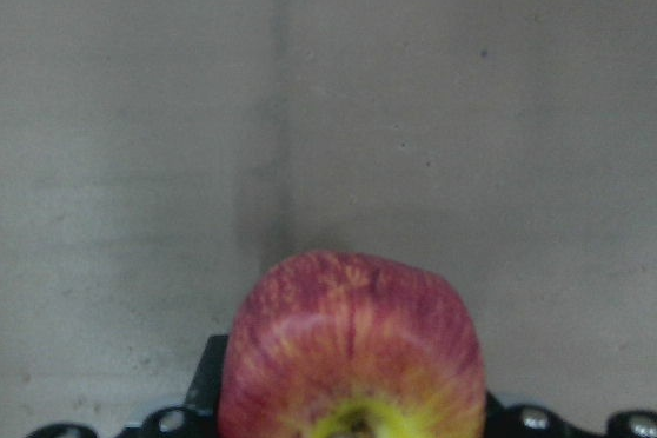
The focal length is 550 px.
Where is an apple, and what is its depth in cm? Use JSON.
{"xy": [352, 352], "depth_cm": 10.9}
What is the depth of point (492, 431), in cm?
10.6
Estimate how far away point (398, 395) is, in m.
0.108
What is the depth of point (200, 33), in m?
0.167
